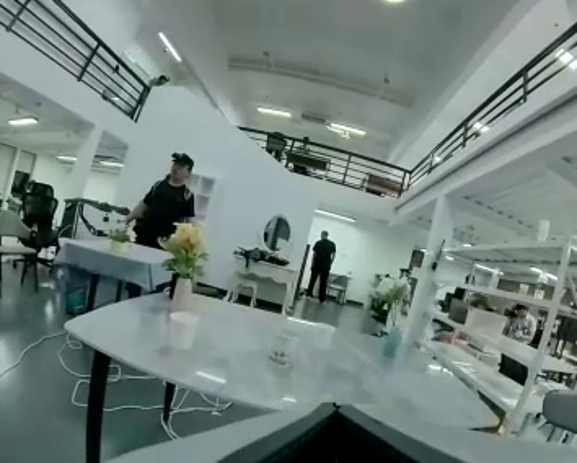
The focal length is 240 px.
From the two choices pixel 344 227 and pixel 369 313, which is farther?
pixel 344 227

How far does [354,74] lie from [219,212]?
5.541 meters

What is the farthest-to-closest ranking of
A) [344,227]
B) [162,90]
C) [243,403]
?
[344,227]
[162,90]
[243,403]

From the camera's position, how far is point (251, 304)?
12.505 feet

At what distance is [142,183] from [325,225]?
4246mm

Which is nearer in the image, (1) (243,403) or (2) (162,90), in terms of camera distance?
(1) (243,403)

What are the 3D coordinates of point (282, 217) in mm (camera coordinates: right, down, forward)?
(-101, -242, 4347)

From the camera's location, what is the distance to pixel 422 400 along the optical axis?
18.77 inches

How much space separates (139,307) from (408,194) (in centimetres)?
522.4

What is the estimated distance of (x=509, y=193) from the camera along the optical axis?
275.5 centimetres

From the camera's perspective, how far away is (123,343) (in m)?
0.497

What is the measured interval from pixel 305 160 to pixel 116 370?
578.8cm

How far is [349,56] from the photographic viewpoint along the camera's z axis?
594.4 centimetres

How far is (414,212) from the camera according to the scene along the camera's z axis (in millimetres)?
4696

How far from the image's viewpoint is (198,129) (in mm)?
4677

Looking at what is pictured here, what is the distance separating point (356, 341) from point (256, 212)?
143.14 inches

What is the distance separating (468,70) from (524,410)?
546.2cm

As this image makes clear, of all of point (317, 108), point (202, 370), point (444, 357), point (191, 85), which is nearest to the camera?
point (202, 370)

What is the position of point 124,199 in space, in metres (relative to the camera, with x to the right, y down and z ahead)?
(-3.186, -0.709, 4.621)

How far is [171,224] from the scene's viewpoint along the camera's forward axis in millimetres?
2230

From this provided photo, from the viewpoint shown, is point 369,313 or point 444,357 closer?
point 444,357

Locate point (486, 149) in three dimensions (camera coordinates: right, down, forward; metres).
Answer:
(2.168, -1.057, 2.263)

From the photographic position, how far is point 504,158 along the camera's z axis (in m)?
1.915
